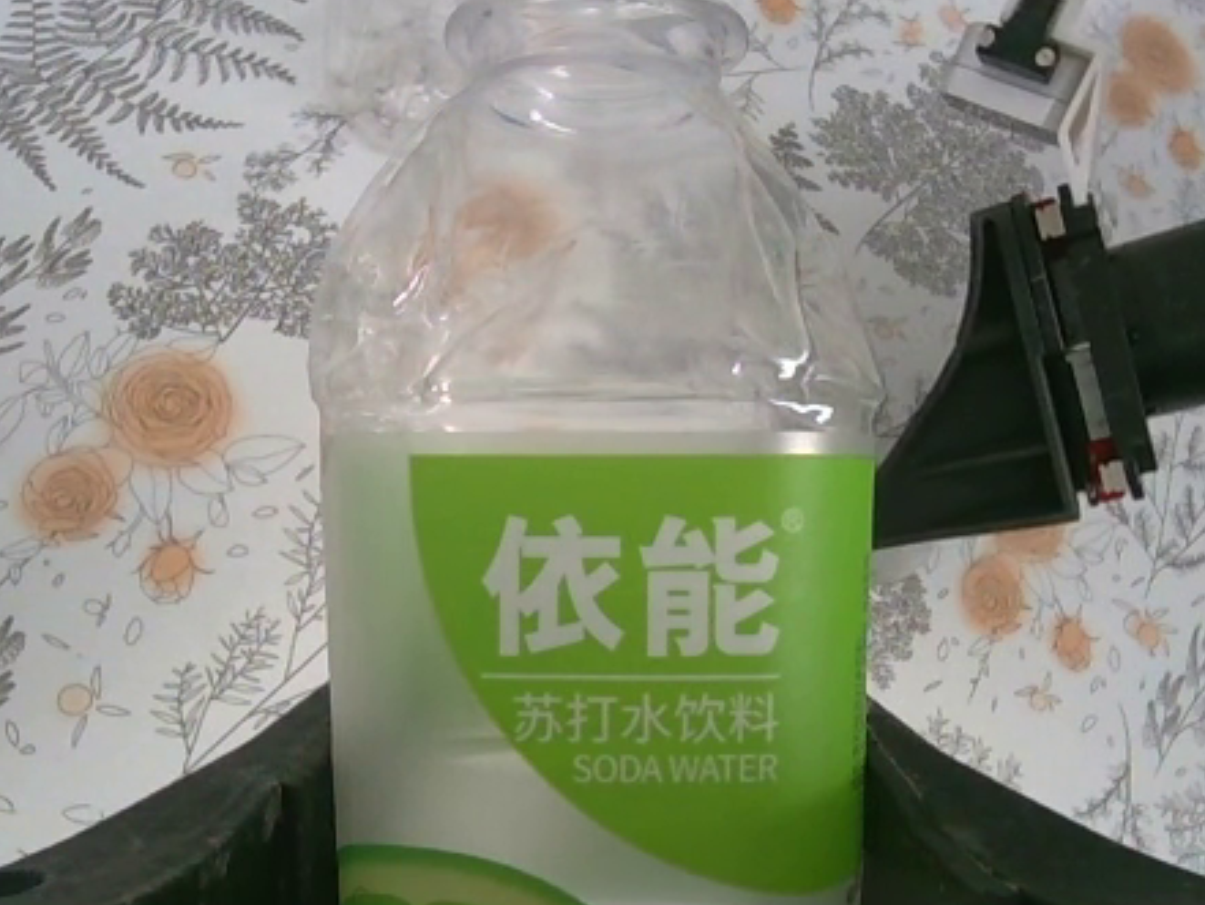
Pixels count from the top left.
The true width of the green label seen at (648,613) is 37 mm.
Measured point to point, the green label seen at (648,613) and the bottle seen at (602,389) are 20 mm apart.
